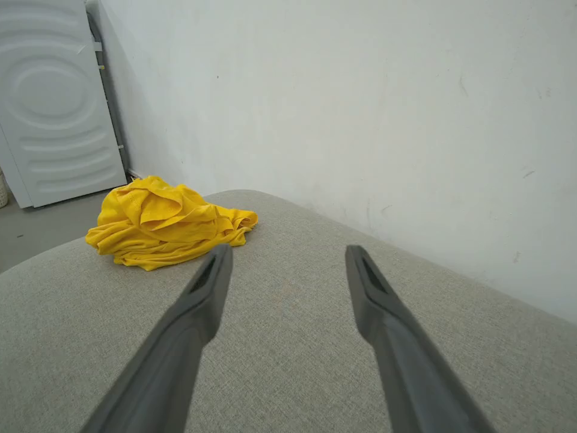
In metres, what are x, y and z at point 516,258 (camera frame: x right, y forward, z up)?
(0.347, 0.444, -0.064)

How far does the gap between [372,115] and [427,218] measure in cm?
21.0

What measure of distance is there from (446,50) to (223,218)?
15.84 inches

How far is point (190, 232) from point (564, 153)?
1.590 ft

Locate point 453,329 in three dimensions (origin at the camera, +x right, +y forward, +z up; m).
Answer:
(0.165, 0.294, -0.113)

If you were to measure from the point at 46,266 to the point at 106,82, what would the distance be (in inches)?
55.34

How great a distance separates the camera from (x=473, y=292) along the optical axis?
1.183ft

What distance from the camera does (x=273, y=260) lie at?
387 mm

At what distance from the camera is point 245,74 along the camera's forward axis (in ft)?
2.463

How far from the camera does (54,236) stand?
122.3 centimetres

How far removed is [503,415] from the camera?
0.216 metres

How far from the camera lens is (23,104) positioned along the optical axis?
48.16 inches

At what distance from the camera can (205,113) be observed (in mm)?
952

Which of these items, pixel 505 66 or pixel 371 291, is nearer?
pixel 371 291

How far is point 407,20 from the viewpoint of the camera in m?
0.445

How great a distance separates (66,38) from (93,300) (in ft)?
4.744

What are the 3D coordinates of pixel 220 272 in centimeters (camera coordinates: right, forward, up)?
(-2.1, 9.3, -1.7)

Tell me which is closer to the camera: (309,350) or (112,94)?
(309,350)

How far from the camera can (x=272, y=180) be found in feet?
2.687

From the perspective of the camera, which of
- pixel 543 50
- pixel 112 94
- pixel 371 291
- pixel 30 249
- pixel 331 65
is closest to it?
pixel 371 291

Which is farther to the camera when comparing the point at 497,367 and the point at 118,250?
the point at 118,250

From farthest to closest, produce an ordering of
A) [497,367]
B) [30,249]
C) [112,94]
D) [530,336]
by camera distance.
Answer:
[112,94]
[30,249]
[530,336]
[497,367]

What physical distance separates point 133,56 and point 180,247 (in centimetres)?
119.8
